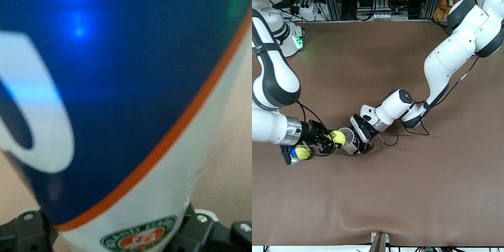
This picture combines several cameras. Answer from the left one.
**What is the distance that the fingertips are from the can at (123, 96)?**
Roughly 12.0 centimeters.

